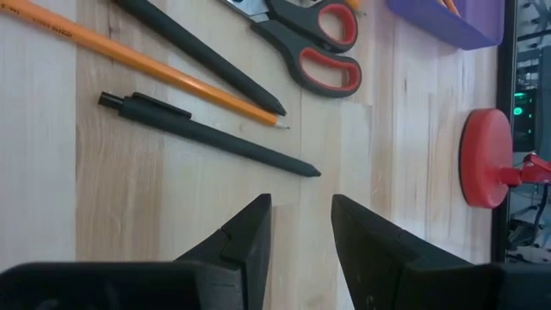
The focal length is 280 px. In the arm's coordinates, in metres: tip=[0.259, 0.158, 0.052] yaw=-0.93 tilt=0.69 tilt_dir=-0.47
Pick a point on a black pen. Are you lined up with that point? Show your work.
Black pen: pixel (140, 108)
Going straight down, the gripper lands at: (223, 181)
Offset right in the picture ≈ -0.046 m
Offset up in the picture ≈ 0.039 m
Picture right, in the arm's axes = (cos(yaw), sin(yaw)) = (cos(-0.93), sin(-0.93)) = (0.598, -0.802)
Picture up, in the arm's axes = (-sin(yaw), cos(yaw)) = (0.802, 0.598)
Move = offset right × picture right + offset up × picture up = -0.046 × (0.598, -0.802) + 0.039 × (0.802, 0.598) = (0.004, 0.060) m
Goal = tip + move = (0.259, 0.158) + (0.004, 0.060) = (0.263, 0.218) m
Length of the move = √(0.004² + 0.060²) = 0.060 m
Lined up (within 0.02 m)? 0.060 ≥ 0.02, so no
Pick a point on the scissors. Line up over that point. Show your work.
Scissors: pixel (286, 22)
Going straight down, the gripper lands at: (223, 181)
Offset right in the picture ≈ 0.044 m
Offset up in the picture ≈ 0.101 m
Picture right, in the arm's axes = (cos(yaw), sin(yaw)) = (cos(-0.93), sin(-0.93)) = (0.598, -0.802)
Picture up, in the arm's axes = (-sin(yaw), cos(yaw)) = (0.802, 0.598)
Move = offset right × picture right + offset up × picture up = 0.044 × (0.598, -0.802) + 0.101 × (0.802, 0.598) = (0.107, 0.025) m
Goal = tip + move = (0.259, 0.158) + (0.107, 0.025) = (0.366, 0.183) m
Length of the move = √(0.107² + 0.025²) = 0.110 m
Lined up before moving (within 0.02 m)? 0.110 ≥ 0.02, so no
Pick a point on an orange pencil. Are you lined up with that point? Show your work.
Orange pencil: pixel (112, 52)
Going straight down, the gripper lands at: (223, 181)
Offset right in the picture ≈ -0.057 m
Offset up in the picture ≈ 0.065 m
Picture right, in the arm's axes = (cos(yaw), sin(yaw)) = (cos(-0.93), sin(-0.93)) = (0.598, -0.802)
Picture up, in the arm's axes = (-sin(yaw), cos(yaw)) = (0.802, 0.598)
Move = offset right × picture right + offset up × picture up = -0.057 × (0.598, -0.802) + 0.065 × (0.802, 0.598) = (0.018, 0.085) m
Goal = tip + move = (0.259, 0.158) + (0.018, 0.085) = (0.277, 0.243) m
Length of the move = √(0.018² + 0.085²) = 0.087 m
Lined up (within 0.02 m)? 0.087 ≥ 0.02, so no
